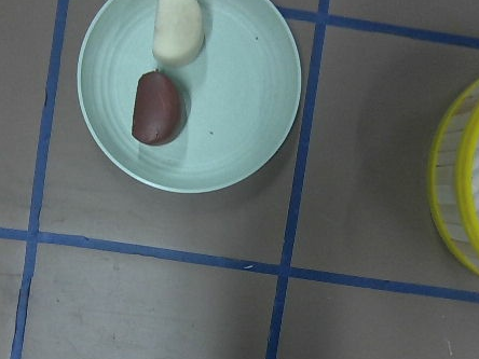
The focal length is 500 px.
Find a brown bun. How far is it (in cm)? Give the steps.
Position in the image: (158, 107)
Edge pixels: (152, 144), (164, 74)
Span in pixels = sqrt((164 - 152)^2 + (144 - 74)^2) = 71 px
Actual span ≈ 6.2 cm
Distance from the camera = focal length * actual span / span in pixels = 500 * 6.2 / 71 = 43.7 cm
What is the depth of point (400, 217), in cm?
47.9
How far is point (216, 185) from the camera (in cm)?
45.4
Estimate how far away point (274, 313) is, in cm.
48.1
